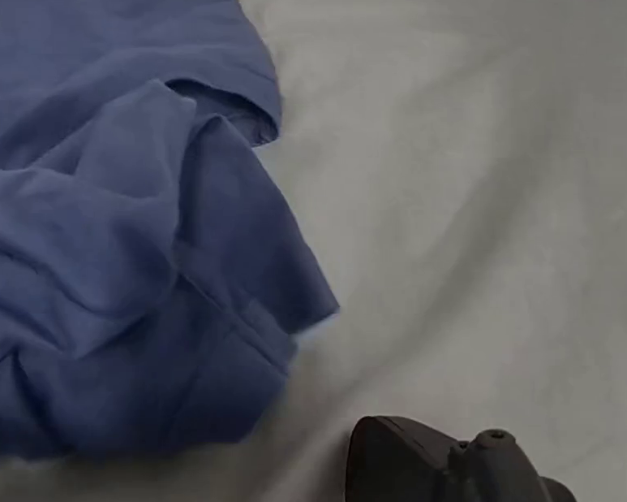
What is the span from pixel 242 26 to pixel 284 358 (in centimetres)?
17.3

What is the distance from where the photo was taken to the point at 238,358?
125mm

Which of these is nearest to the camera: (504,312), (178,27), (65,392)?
(65,392)

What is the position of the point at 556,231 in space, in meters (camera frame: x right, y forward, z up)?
(0.111, 0.196, 0.006)

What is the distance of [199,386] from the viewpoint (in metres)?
0.12

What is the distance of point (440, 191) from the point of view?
0.19 metres

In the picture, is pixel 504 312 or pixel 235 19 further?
pixel 235 19

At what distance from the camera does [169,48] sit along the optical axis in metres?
0.20

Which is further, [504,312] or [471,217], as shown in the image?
[471,217]

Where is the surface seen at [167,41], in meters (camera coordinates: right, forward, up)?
(-0.068, 0.205, 0.104)

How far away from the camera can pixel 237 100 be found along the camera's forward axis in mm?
187

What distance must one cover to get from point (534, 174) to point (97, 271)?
20.0 centimetres

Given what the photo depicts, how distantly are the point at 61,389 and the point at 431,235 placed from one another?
0.14 meters

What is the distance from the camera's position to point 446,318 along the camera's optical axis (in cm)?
15.6

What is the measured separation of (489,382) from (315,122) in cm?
12.5

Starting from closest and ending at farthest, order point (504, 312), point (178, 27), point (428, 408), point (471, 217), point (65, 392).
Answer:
point (65, 392) < point (428, 408) < point (504, 312) < point (471, 217) < point (178, 27)

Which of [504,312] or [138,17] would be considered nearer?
[504,312]

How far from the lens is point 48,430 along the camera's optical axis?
0.10 m

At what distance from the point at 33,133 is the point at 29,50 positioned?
7.0cm

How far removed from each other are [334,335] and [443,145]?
0.11 m

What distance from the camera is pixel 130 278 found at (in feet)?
0.36

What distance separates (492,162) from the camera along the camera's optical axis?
0.694 feet

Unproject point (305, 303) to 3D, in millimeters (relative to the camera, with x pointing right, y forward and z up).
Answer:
(-2, 147, -16)
